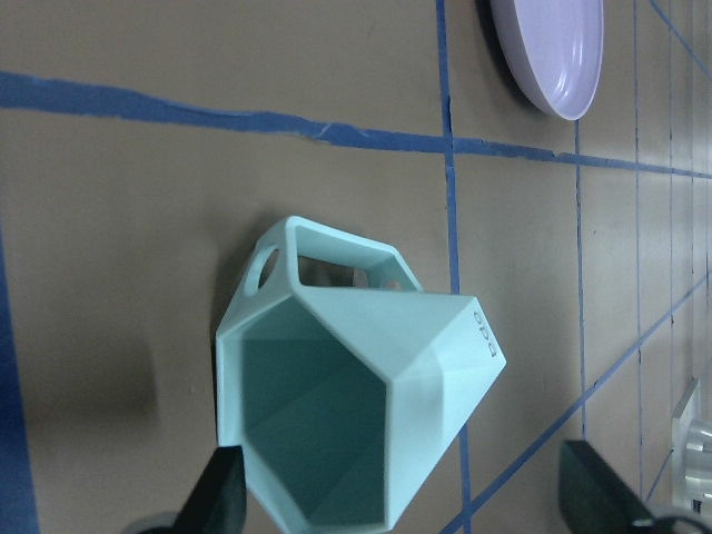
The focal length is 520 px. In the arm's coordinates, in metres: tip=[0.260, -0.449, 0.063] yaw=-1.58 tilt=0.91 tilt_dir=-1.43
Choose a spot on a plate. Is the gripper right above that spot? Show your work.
Plate: at (550, 38)
Going straight down, the gripper lands at: (399, 454)
Offset right in the image ≈ 0.298 m
Offset up in the image ≈ 0.246 m
Image right, in the arm's axes = (cos(yaw), sin(yaw)) = (cos(-1.58), sin(-1.58)) = (-0.009, -1.000)
Image up, in the arm's axes = (-sin(yaw), cos(yaw)) = (1.000, -0.009)
Move = offset right × image right + offset up × image up = 0.298 × (-0.009, -1.000) + 0.246 × (1.000, -0.009) = (0.243, -0.300) m
Target = tip + move = (0.260, -0.449) + (0.243, -0.300) = (0.503, -0.749) m
Distance to move = √(0.243² + (-0.300)²) = 0.386 m
Lined up (within 0.02 m)? 0.386 ≥ 0.02, so no
